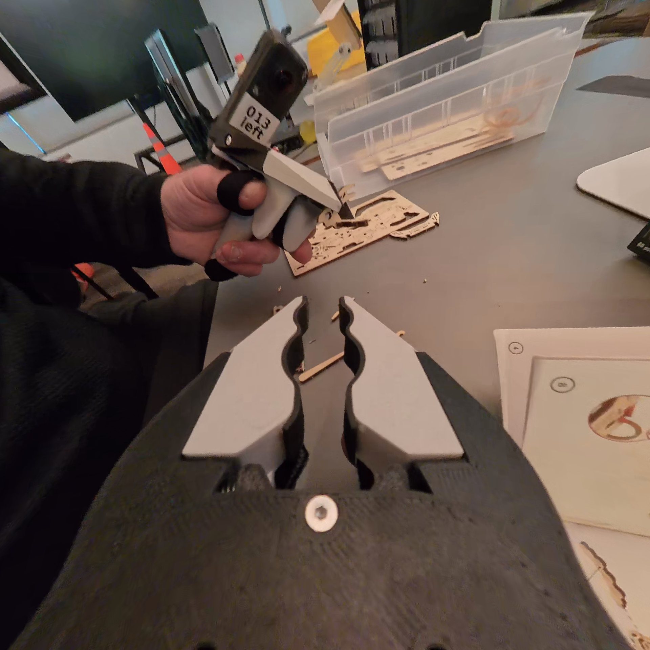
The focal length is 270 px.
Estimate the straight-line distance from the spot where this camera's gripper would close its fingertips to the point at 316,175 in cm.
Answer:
9.0

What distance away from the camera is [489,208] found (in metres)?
0.287

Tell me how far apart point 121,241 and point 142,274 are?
7.524 ft

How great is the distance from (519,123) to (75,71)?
3.990 m

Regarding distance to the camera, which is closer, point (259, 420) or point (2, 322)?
point (259, 420)

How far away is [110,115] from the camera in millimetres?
3769

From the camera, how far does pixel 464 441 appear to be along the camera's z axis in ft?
0.217

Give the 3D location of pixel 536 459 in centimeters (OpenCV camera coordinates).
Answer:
(8.4, 5.3, 10.8)

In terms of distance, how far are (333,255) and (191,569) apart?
0.959ft

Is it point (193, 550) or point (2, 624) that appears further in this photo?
point (2, 624)

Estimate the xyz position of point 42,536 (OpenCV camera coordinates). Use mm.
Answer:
(-167, 126, 162)

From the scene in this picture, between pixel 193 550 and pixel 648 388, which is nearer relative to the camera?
pixel 193 550

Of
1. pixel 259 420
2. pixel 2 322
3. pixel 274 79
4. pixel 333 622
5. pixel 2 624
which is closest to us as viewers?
pixel 333 622

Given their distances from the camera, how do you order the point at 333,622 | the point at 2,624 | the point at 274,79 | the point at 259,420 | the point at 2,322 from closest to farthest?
the point at 333,622
the point at 259,420
the point at 2,624
the point at 2,322
the point at 274,79

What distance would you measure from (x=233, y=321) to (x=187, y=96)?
1.659 m

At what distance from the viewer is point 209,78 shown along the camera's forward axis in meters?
3.570

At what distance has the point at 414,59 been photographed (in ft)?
1.412

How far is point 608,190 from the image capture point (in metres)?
0.245

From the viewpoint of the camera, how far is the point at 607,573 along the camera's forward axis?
108 mm

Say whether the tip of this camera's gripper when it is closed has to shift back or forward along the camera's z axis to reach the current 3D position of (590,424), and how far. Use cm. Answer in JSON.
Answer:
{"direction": "back", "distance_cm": 5.8}

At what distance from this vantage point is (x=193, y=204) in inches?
9.13

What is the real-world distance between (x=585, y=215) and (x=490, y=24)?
0.384 meters

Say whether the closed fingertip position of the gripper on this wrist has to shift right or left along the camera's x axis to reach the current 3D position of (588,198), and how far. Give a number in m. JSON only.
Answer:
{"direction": "right", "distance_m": 0.243}

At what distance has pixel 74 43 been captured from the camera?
2434mm

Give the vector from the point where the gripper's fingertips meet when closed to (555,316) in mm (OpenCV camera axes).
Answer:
(158, 9, 35)

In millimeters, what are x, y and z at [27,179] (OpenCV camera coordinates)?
(-252, -123, 231)

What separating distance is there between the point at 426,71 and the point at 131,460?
24.41 inches
